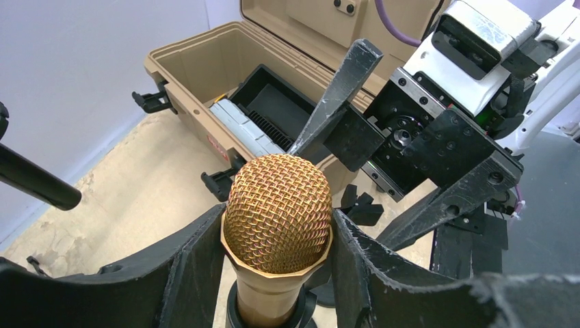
From where this photo was taken, how far away is the surface at column 256, row 225?
1. 220mm 2. 110mm
2
Between the surface at column 193, row 287 and the surface at column 53, row 213, which is further from where the shot was taken?
1. the surface at column 53, row 213 2. the surface at column 193, row 287
1
Less than 51mm between the lens and the surface at column 353, row 229?
1. Yes 2. No
2
what's the real distance the surface at column 256, row 225 to the surface at column 53, row 213
1. 1691mm 2. 637mm 3. 2755mm 4. 1038mm
2
Give the depth of the surface at column 390, row 69 relative to the camera.
1. 320mm 2. 495mm
2
If I'm looking through this camera, how far away is the surface at column 22, row 128?
1. 845mm 2. 510mm 3. 307mm 4. 1402mm
2
